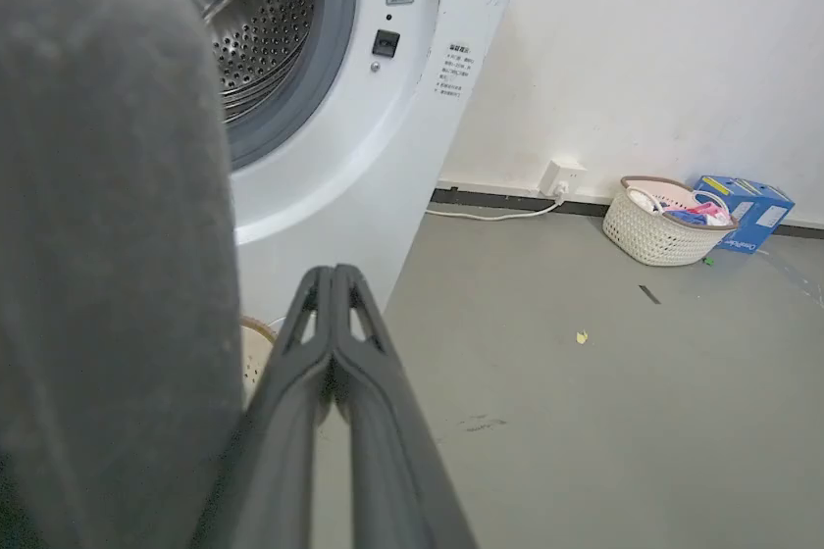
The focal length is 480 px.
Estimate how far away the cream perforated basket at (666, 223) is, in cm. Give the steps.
True span ≈ 28.6 cm
Edge pixels: (610, 204), (718, 242)
Span in pixels = sqrt((718 - 610)^2 + (242 - 204)^2) = 114 px
Distance from the camera = focal length * true span / span in pixels = 480 * 28.6 / 114 = 120.4 cm
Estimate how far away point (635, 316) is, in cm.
105.1
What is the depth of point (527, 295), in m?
1.024
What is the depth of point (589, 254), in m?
1.217
